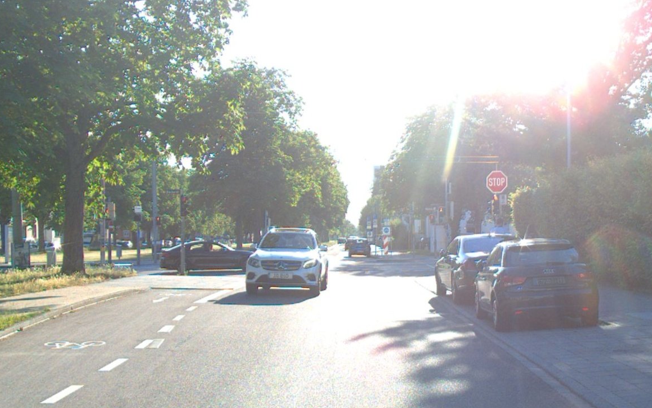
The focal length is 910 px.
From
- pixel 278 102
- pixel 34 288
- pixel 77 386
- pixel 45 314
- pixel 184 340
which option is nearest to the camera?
pixel 77 386

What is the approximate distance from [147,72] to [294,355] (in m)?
21.8

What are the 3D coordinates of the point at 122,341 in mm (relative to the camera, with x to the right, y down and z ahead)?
(-2939, 1912, 13485)

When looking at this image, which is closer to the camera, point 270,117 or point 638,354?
point 638,354

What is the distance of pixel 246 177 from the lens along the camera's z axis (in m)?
65.3

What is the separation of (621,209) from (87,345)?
1311 cm

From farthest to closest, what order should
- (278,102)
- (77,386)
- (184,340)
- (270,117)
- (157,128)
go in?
(278,102) → (270,117) → (157,128) → (184,340) → (77,386)

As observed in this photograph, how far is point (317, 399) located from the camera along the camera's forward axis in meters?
8.62

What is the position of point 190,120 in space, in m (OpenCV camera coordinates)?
(-4.26, -2.52, 29.50)

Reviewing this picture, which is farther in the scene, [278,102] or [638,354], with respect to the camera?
[278,102]

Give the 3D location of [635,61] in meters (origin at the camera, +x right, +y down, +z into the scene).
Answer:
(11.40, -5.03, 32.78)

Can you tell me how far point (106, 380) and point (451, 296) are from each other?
13.9 m

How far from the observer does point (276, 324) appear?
16.1 meters

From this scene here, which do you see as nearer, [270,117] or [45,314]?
[45,314]

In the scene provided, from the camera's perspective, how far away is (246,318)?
17.1 metres

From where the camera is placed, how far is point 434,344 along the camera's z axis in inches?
511

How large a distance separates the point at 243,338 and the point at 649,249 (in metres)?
10.2

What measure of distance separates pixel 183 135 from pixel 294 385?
68.7ft

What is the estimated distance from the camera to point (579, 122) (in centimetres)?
3049

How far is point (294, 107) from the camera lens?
3058 inches

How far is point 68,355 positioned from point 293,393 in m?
4.04

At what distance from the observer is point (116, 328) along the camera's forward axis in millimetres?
15269

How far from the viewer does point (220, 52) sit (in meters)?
27.4
